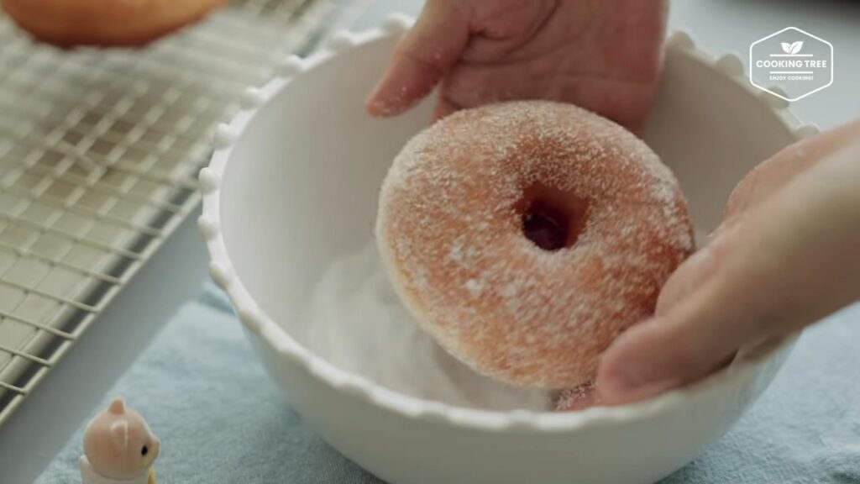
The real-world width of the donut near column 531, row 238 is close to 9.2 centimetres.
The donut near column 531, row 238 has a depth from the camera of 45.4 centimetres.
